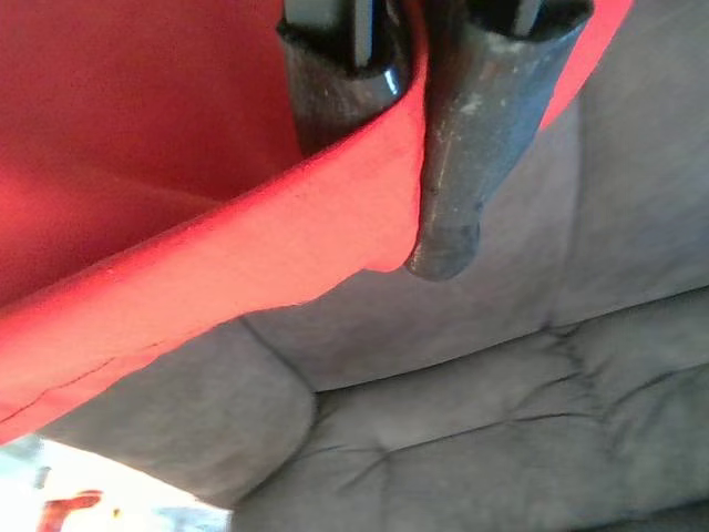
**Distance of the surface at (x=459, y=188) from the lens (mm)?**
Looks like 63 millimeters.

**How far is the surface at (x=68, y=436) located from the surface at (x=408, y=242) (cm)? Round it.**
Close to 61 centimeters.

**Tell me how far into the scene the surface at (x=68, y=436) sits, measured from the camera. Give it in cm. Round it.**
Its depth is about 53 centimeters.

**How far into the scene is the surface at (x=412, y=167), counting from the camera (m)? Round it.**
The surface at (x=412, y=167) sits about 0.06 meters away.

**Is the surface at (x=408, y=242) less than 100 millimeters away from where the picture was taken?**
yep

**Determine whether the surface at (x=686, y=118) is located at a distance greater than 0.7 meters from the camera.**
nope

